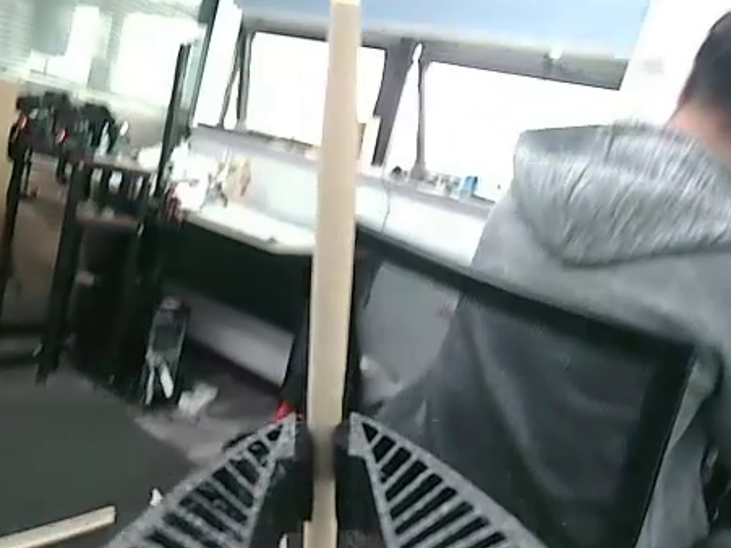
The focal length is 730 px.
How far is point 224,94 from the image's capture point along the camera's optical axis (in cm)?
322.2

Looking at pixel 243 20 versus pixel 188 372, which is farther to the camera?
pixel 243 20

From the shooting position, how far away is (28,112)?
6.543ft

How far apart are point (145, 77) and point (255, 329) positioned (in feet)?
5.415

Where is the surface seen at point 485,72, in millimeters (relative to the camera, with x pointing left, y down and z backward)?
(-426, -715, -2648)

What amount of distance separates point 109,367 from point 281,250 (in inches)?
25.23

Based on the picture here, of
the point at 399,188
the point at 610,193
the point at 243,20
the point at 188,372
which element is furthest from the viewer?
the point at 243,20

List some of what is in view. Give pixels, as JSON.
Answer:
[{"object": "held chopstick", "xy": [341, 172]}]

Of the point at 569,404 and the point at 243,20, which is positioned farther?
the point at 243,20

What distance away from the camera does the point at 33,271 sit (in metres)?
2.170

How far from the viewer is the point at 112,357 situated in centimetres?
222.7

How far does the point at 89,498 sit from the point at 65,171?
171.5 cm

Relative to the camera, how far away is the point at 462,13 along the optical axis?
8.612 ft

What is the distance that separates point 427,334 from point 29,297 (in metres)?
1.718

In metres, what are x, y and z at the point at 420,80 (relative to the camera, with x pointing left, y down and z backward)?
(-0.203, -0.713, -2.750)

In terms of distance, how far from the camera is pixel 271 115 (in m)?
3.134

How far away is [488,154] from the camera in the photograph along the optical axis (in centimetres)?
266.5

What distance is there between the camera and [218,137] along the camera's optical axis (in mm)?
3043
